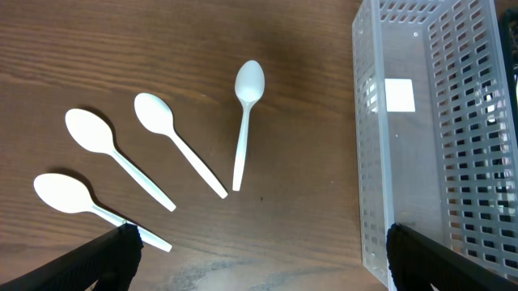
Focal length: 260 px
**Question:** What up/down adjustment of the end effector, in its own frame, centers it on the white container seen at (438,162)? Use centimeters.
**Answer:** The gripper's vertical error to the white container seen at (438,162), expressed in its own frame, is 9.2 cm down.

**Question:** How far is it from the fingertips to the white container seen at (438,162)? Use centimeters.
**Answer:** The straight-line distance between the gripper tips and the white container is 32.7 cm.

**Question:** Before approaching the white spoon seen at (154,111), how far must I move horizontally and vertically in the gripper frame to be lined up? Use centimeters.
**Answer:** The sideways and vertical offset from the gripper's axis to the white spoon seen at (154,111) is 13.1 cm left and 3.2 cm down.

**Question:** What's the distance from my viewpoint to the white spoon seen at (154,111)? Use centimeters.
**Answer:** The camera's distance to the white spoon seen at (154,111) comes out to 32.3 cm.

